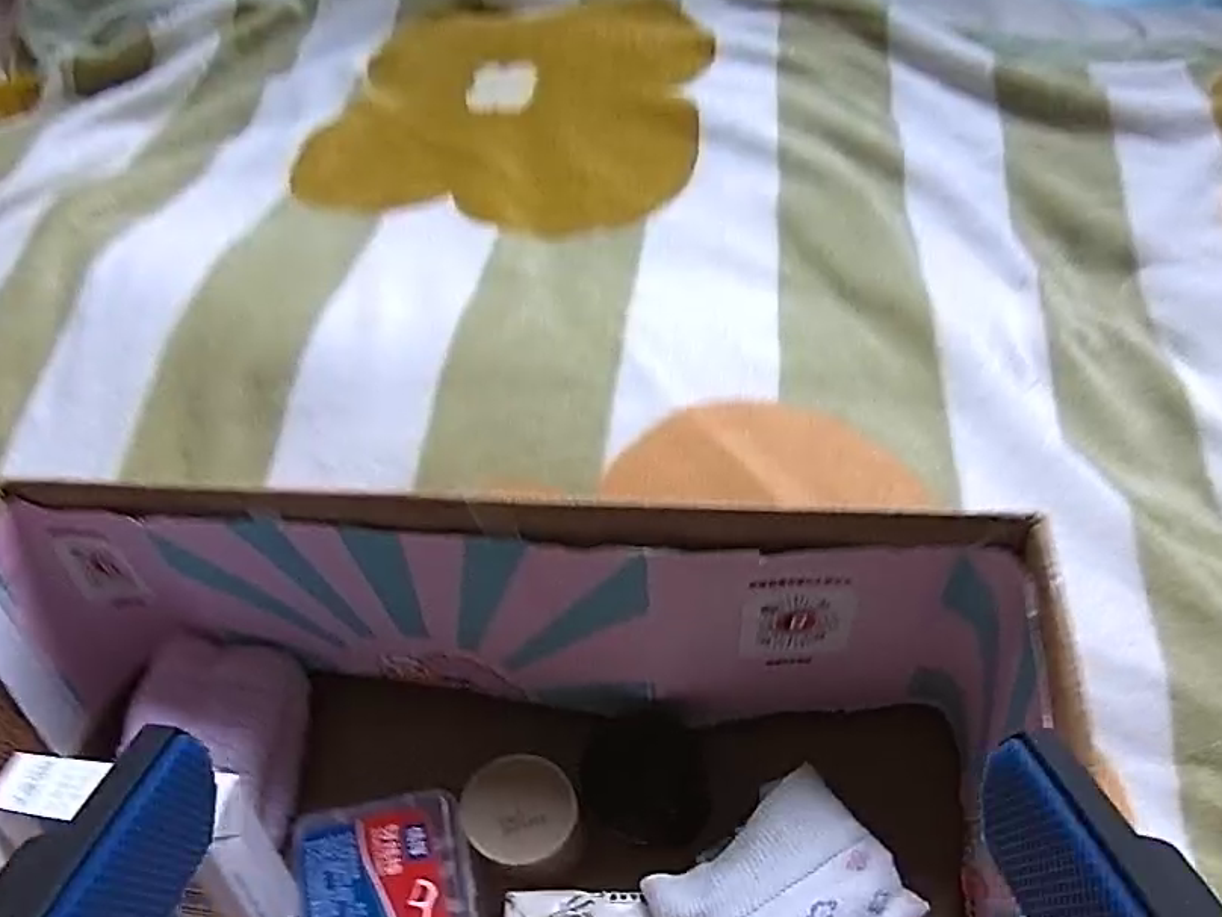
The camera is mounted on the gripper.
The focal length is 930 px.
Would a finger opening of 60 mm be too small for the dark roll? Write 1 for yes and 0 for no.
0
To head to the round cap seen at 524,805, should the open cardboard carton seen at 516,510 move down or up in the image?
down
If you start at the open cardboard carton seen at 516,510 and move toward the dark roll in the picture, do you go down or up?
down
